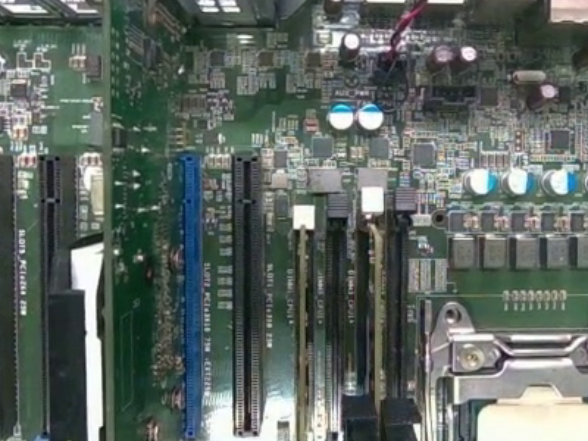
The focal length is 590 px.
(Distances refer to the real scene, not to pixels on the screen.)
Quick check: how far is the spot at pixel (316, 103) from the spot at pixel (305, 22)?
1 inch
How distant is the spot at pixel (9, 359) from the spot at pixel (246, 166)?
4 inches
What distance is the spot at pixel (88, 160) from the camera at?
8 inches
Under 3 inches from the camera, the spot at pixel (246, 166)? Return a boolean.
false
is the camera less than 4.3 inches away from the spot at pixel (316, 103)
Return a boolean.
false
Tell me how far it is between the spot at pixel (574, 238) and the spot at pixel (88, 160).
6 inches
